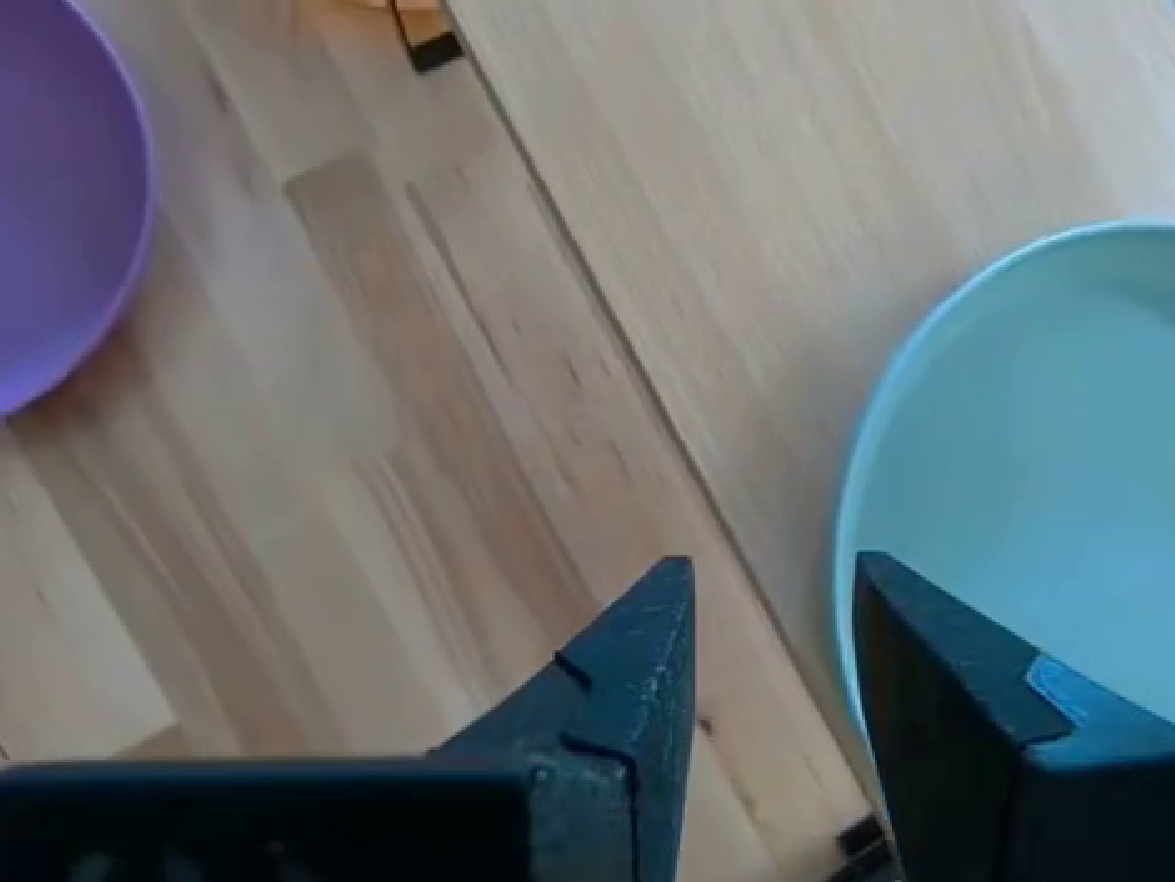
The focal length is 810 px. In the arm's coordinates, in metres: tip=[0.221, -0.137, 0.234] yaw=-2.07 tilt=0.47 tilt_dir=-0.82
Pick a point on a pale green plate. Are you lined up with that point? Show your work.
Pale green plate: at (1151, 488)
Going straight down, the gripper lands at: (639, 540)
Gap right in the picture ≈ 0.136 m
Gap up in the picture ≈ 0.018 m
Picture right, in the arm's axes = (cos(yaw), sin(yaw)) = (cos(-2.07), sin(-2.07)) = (-0.479, -0.878)
Picture up, in the arm's axes = (-sin(yaw), cos(yaw)) = (0.878, -0.479)
Move = gap right · picture right + gap up · picture up = 0.136 · (-0.479, -0.878) + 0.018 · (0.878, -0.479) = (-0.049, -0.128) m
Target = tip + move = (0.221, -0.137) + (-0.049, -0.128) = (0.172, -0.265) m
Length of the move = √((-0.049)² + (-0.128)²) = 0.137 m
Lined up (within 0.02 m)? 0.137 ≥ 0.02, so no
